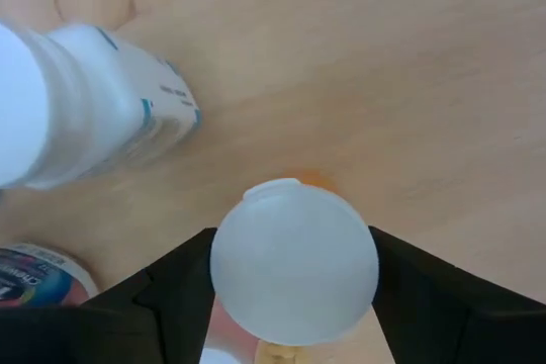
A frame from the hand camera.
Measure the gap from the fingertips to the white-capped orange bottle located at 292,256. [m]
0.028
